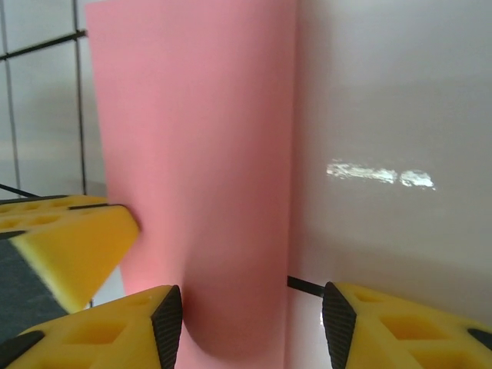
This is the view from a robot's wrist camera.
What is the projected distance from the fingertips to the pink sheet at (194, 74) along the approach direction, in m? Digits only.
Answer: 0.034
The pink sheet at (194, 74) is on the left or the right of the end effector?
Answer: left
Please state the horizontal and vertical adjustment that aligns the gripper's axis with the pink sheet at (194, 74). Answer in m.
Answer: 0.019 left / 0.061 up
